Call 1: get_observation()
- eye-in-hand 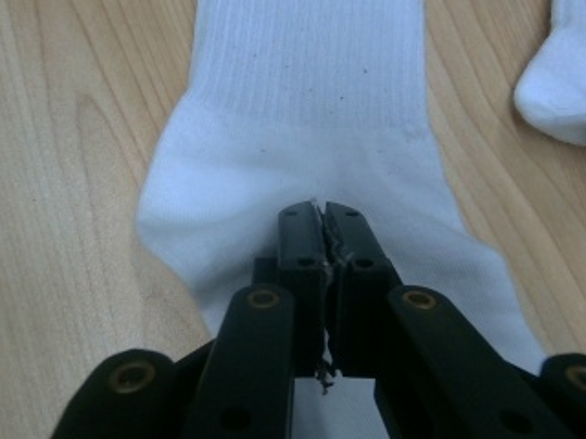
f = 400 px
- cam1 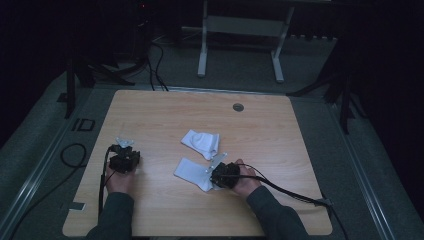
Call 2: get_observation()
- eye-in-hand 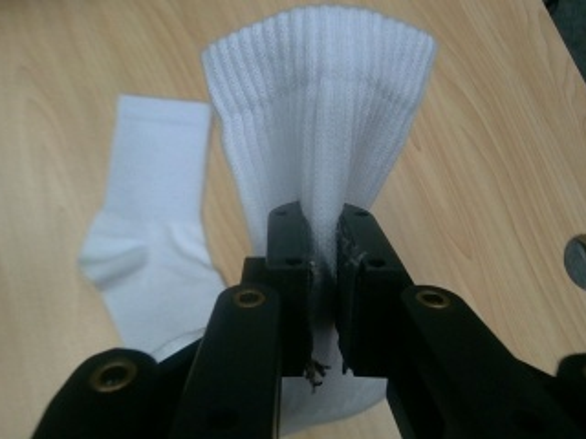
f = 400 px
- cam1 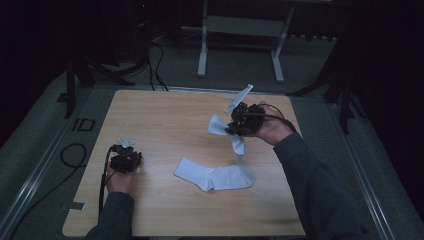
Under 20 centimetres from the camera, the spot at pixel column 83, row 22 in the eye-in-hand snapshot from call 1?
Yes
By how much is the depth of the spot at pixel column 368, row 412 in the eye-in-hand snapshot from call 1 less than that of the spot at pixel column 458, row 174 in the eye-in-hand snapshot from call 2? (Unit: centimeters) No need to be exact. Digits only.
24
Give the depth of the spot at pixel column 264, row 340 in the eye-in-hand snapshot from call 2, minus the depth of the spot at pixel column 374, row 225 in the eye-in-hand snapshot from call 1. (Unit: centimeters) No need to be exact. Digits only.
-5
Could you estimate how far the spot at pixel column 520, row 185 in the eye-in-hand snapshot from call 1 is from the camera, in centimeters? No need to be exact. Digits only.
13
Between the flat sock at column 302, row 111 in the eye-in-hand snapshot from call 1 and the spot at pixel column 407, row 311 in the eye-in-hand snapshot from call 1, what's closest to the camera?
spot at pixel column 407, row 311 in the eye-in-hand snapshot from call 1
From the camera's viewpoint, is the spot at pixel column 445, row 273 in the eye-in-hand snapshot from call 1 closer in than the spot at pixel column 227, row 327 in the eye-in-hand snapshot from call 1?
No
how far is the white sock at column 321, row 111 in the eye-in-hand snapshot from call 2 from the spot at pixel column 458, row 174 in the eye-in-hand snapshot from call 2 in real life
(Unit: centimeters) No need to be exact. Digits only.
27
